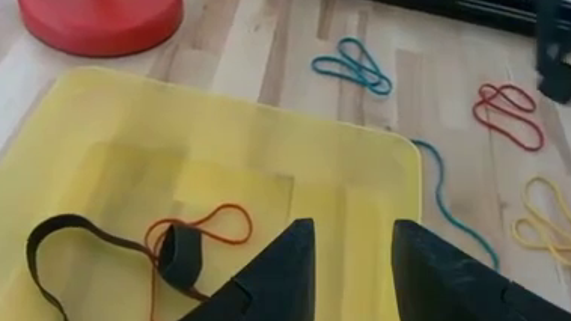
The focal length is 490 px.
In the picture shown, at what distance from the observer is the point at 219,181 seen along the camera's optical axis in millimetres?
378

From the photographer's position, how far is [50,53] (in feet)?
1.433

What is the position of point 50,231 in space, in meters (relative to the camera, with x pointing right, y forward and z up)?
(-0.153, 0.326, -0.046)

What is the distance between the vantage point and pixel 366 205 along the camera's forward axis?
1.266ft

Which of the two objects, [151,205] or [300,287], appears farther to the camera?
[151,205]

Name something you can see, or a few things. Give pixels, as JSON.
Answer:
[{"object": "black rubber band", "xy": [62, 225]}]

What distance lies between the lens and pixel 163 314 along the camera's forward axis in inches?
12.13

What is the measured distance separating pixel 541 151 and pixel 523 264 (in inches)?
5.41

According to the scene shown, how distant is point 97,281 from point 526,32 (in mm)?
542

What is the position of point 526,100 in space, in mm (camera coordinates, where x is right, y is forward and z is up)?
(256, 503, 64)

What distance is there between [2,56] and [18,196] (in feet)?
0.588

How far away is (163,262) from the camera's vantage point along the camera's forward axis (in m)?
0.309

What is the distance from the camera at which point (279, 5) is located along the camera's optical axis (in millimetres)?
537

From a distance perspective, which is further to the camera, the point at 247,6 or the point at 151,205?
the point at 247,6

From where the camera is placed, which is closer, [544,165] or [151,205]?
[151,205]

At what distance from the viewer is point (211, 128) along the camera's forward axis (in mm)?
369

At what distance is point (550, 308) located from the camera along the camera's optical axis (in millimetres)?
65

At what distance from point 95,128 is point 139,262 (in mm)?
115
